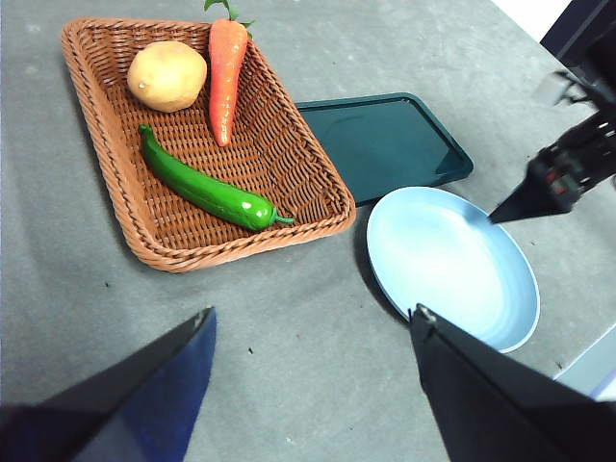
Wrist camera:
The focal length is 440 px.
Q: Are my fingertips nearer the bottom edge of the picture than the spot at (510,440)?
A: No.
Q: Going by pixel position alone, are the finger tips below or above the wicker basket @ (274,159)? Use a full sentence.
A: The finger tips appear below the wicker basket @ (274,159) in the frame.
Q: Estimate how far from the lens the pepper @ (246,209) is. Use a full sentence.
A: The camera is separated from the pepper @ (246,209) by 37.3 centimetres.
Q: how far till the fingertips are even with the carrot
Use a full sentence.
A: In the gripper's forward direction, the gap from the tips to the carrot measures 39.3 centimetres.
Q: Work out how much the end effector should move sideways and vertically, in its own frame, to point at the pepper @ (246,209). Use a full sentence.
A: In the gripper frame, pointing the fingers straight at the pepper @ (246,209) calls for a shift of 5.8 centimetres to the left and 4.1 centimetres down.
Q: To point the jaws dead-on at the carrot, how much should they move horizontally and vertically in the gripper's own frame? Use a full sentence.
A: To center the carrot on the tool axis, the gripper moves 9.3 centimetres to the left and 10.6 centimetres up.
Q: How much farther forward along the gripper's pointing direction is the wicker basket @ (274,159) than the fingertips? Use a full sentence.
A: Ignoring sideways offset, the wicker basket is ahead of the fingertips along the gripper's pointing direction by 33.9 centimetres.
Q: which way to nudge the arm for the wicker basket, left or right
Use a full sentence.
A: To reach the wicker basket, the hand has to go left.
